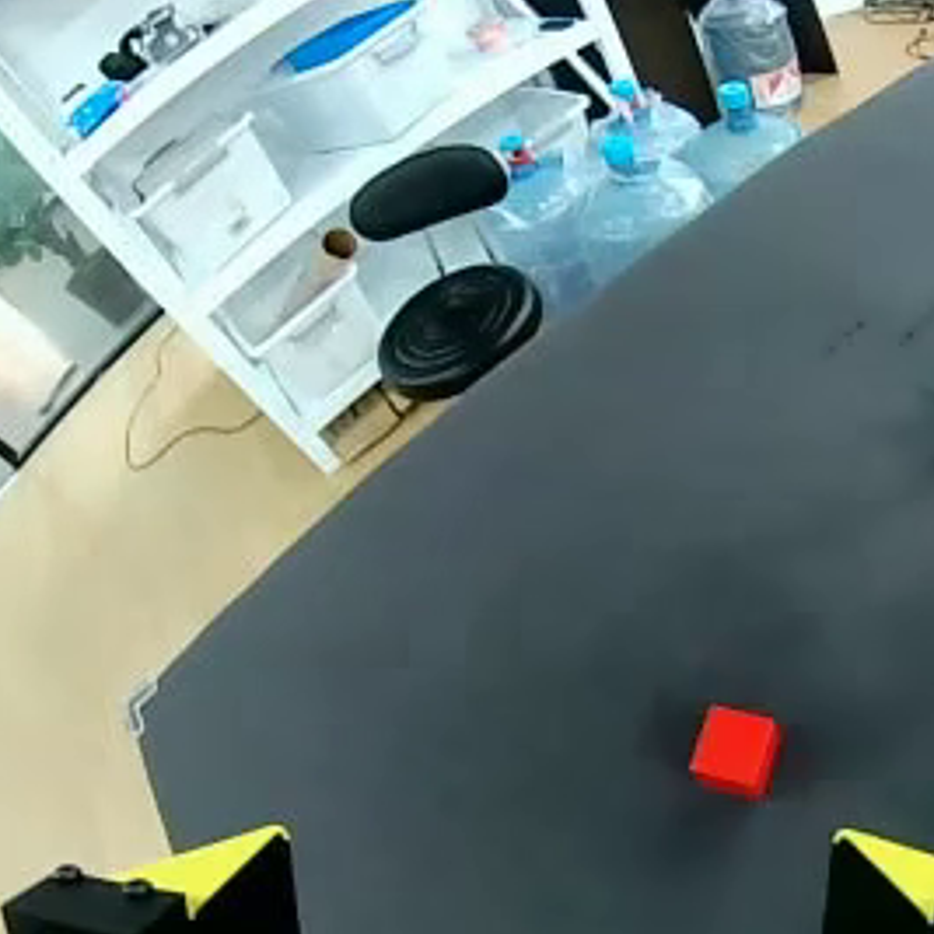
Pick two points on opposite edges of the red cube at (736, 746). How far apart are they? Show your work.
Real size ≈ 3.6 cm
Opposite edges: (725, 792), (745, 710)
Size in pixels = sqrt((745 - 725)^2 + (792 - 710)^2) = 84 px
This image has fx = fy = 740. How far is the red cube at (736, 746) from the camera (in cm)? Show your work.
Depth = focal length * real size / size in pixels = 740 * 3.6 / 84 = 31.7 cm
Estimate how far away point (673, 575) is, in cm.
38.7
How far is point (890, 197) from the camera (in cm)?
47.3
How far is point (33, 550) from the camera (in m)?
2.252
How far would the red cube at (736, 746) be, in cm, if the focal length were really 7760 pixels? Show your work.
Depth = focal length * real size / size in pixels = 7760 * 3.6 / 84 = 332.6 cm
